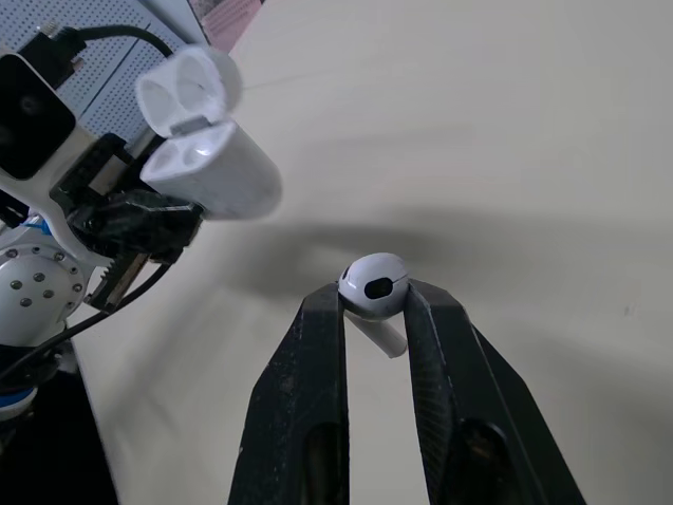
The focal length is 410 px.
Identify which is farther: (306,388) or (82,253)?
(82,253)

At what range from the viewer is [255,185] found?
14.6cm

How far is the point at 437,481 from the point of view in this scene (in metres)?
0.068

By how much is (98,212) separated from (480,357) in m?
0.173

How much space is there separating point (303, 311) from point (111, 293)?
13.6 centimetres

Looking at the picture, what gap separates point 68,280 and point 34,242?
31 mm

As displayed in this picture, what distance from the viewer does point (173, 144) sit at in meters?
0.162

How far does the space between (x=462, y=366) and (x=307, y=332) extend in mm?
27

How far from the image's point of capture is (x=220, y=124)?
0.146 metres

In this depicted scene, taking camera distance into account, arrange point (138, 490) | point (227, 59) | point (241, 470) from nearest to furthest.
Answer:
point (241, 470) < point (227, 59) < point (138, 490)

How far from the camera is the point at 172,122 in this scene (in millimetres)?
168

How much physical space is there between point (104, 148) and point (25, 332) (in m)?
0.150

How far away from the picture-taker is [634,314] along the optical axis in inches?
5.49

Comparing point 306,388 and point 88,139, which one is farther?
point 88,139

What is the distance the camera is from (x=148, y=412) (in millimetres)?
290

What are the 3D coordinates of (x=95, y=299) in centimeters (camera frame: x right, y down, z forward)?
(-10.5, 2.1, 18.0)

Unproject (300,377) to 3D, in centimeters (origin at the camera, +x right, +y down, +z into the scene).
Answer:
(-0.6, 2.0, 6.6)

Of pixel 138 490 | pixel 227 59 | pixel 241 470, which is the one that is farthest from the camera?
pixel 138 490

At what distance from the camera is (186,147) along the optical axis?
0.152m

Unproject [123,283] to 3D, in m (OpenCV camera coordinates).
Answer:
(-0.095, 0.014, 0.184)

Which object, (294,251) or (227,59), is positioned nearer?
(227,59)

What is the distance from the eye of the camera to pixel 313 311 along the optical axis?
8.2 centimetres

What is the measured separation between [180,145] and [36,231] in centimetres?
16.7
